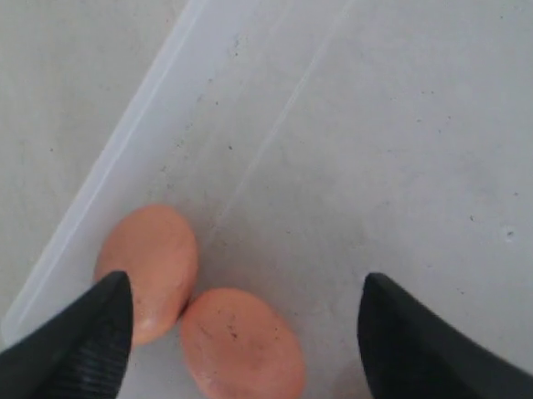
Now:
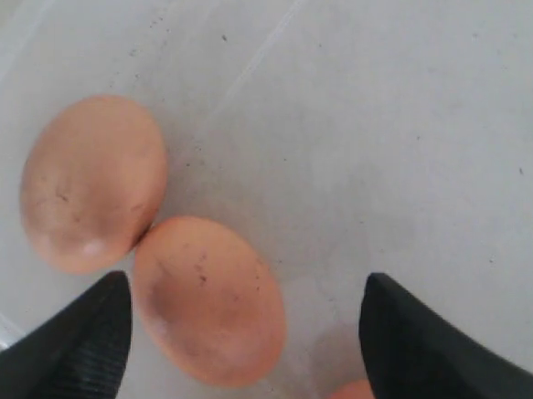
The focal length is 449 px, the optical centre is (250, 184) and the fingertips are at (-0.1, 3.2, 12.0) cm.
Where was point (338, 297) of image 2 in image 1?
[347, 338]
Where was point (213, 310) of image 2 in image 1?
[244, 359]
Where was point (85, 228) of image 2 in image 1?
[144, 308]
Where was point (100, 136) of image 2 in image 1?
[148, 237]
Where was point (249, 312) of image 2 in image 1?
[272, 357]
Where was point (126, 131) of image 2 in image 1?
[166, 230]
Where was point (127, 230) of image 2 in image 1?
[174, 305]
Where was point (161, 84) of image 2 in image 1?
[186, 188]
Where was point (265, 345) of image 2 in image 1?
[289, 382]
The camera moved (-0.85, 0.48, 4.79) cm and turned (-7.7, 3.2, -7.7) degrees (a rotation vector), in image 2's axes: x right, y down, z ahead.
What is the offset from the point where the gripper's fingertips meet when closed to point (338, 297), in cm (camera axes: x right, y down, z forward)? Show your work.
Match in image 1: (347, 338)
Lens distortion: small
Without the rotation = (347, 338) rotated by (7.7, -3.2, 7.7) degrees = (302, 282)
Parallax in x = 302 − 338 = -36 px
Pixels from centre = 302 − 250 = 52 px
Depth = (focal length × move right − pixels from centre × move ahead) / parallax = (449 × (-0.85) − 52 × 4.79) / (-36) = (-381.65 − 249.08) / (-36) = -630.73 / (-36) = 17.5 cm
Right of the camera = (x − centre x) × depth / focal length = (338 − 250) × 17.5 / 449 = 3.4 cm
Down from the camera = (y − centre y) × depth / focal length = (297 − 184) × 17.5 / 449 = 4.4 cm
Offset = (right, down, depth) − fingertips = (3.4, 4.4, 17.5) − (-0.1, 3.2, 12.0) = (3.5, 1.2, 5.5) cm
If I closed now, would that point be between the fingertips? no
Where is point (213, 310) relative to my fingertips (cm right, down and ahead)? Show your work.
Match in image 1: (244, 359)
Lens distortion: small
Without the rotation = (244, 359) rotated by (7.7, -3.2, 7.7) degrees = (201, 289)
Parallax in y = 289 − 310 = -21 px
Pixels from centre = 289 − 184 = 105 px
Depth = (focal length × move down − pixels from centre × move ahead) / parallax = (449 × 0.48 − 105 × 4.79) / (-21) = (215.52 − 502.95) / (-21) = -287.43 / (-21) = 13.7 cm
Right of the camera = (x − centre x) × depth / focal length = (213 − 250) × 13.7 / 449 = -1.1 cm
Down from the camera = (y − centre y) × depth / focal length = (310 − 184) × 13.7 / 449 = 3.8 cm
Offset = (right, down, depth) − fingertips = (-1.1, 3.8, 13.7) − (-0.1, 3.2, 12.0) = (-1.0, 0.6, 1.7) cm
If I closed now, would that point be between the fingertips? maybe
